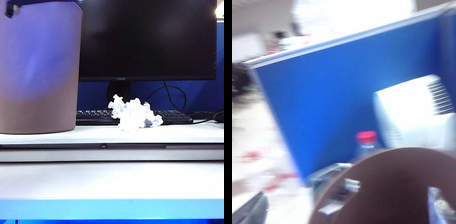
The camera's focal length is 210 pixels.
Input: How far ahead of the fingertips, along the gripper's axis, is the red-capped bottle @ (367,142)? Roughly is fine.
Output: 359 mm
